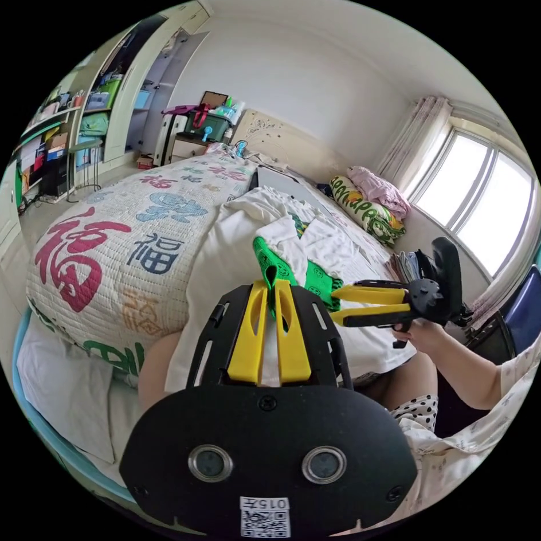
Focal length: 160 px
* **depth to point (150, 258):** 24.2cm
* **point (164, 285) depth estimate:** 22.6cm
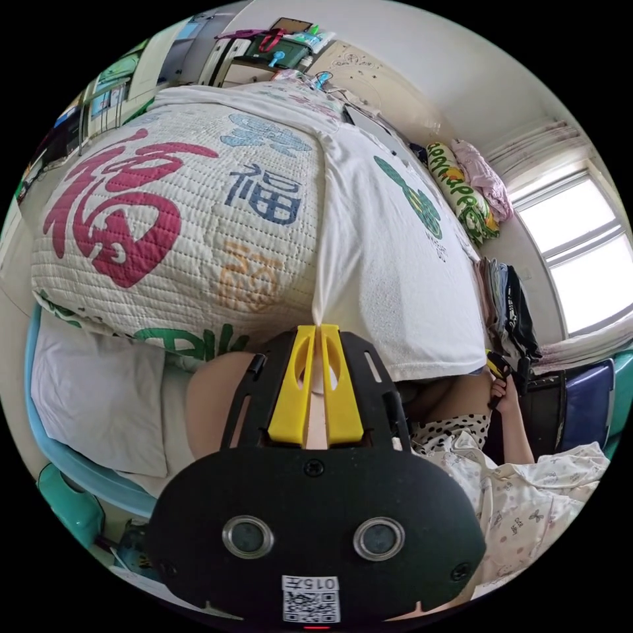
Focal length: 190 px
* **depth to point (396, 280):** 25.9cm
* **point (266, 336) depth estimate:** 26.4cm
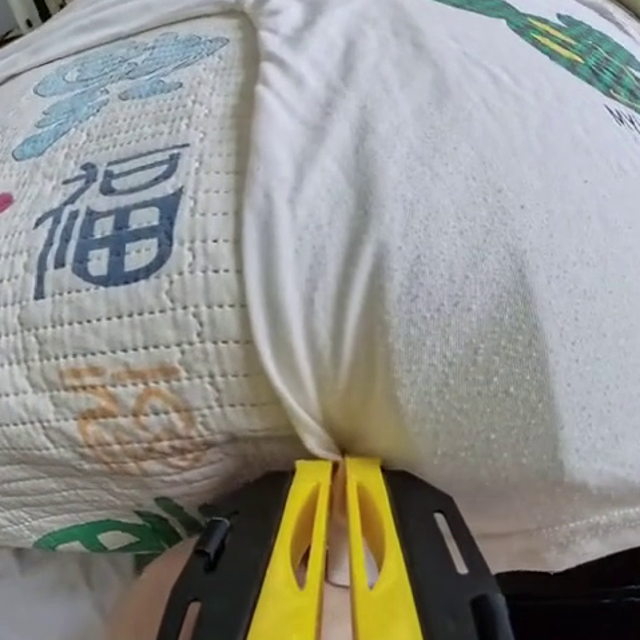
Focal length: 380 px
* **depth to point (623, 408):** 14.8cm
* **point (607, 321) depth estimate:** 16.9cm
